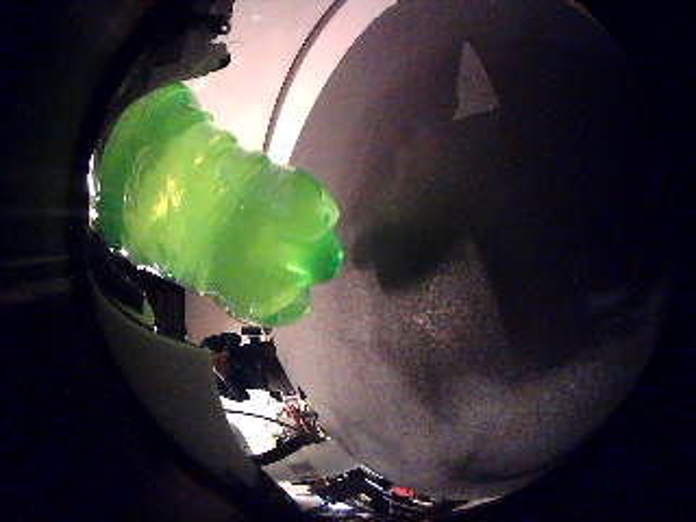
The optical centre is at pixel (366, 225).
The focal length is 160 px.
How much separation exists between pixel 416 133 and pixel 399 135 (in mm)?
15

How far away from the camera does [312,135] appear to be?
345 mm

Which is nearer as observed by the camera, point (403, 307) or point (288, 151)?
point (403, 307)

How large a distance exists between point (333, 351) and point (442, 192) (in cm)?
14.5

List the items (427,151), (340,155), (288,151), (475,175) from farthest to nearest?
(288,151)
(340,155)
(427,151)
(475,175)

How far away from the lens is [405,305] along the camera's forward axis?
70 millimetres

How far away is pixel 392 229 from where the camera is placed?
8.5cm

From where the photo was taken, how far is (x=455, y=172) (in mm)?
62

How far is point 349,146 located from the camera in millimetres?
152

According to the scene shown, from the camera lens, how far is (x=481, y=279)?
0.05m

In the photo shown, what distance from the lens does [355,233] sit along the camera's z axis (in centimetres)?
11.3

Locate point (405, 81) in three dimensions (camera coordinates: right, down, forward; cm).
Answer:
(2.1, -10.8, 10.0)

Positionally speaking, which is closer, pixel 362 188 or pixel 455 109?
pixel 455 109

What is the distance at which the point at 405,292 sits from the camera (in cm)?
7.1

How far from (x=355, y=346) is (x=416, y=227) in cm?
8.9

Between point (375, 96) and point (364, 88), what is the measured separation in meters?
0.05

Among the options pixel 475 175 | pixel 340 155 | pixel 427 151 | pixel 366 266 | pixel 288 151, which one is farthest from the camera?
pixel 288 151

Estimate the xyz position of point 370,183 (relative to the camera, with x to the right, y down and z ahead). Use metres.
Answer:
(-0.004, -0.026, 0.110)

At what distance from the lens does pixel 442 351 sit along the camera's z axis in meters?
0.05

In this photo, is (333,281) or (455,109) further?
(333,281)

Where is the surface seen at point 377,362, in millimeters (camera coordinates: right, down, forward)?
(0, 79, 75)

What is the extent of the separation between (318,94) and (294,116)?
165mm
